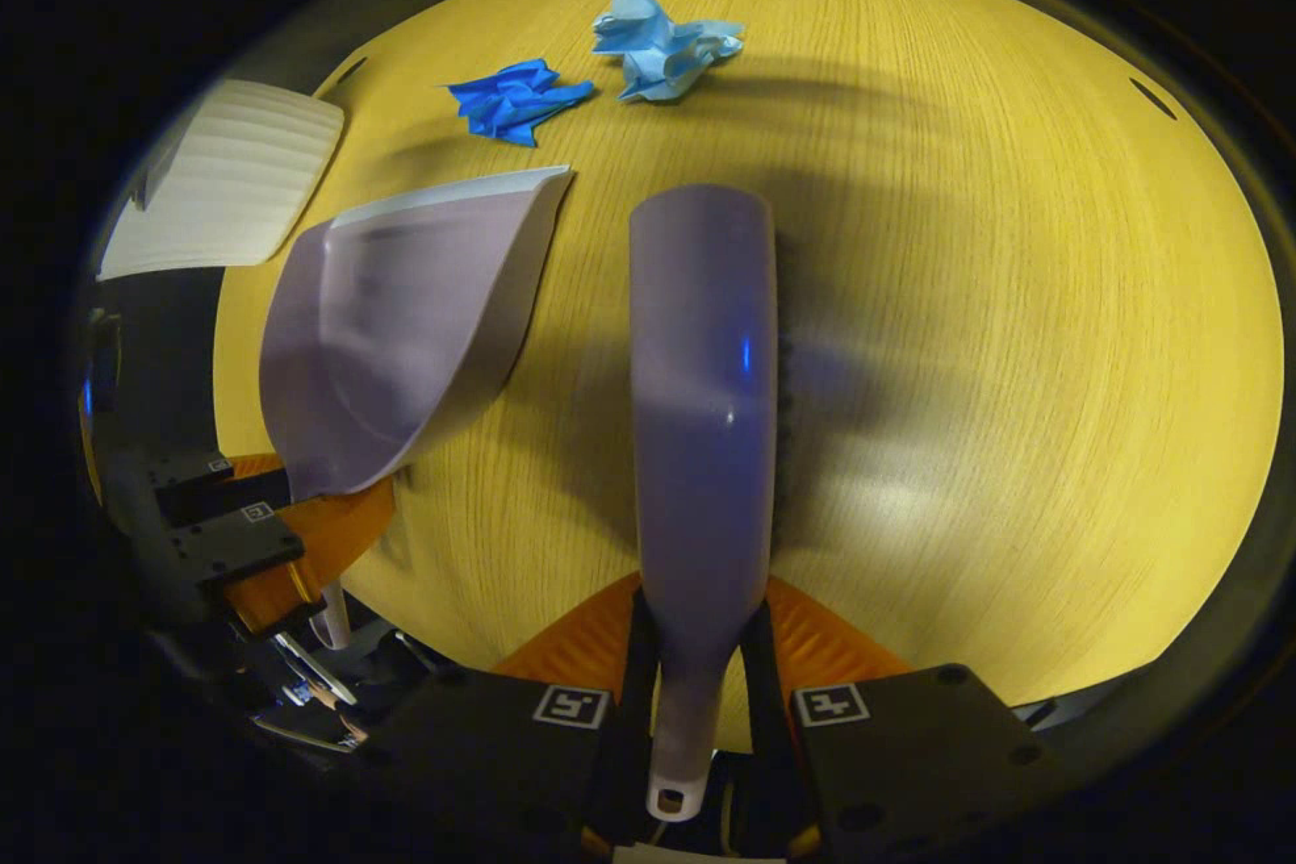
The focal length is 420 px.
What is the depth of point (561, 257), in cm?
14.2
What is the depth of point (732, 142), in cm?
12.0
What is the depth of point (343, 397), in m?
0.180
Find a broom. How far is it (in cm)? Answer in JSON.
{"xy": [706, 401], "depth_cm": 9.1}
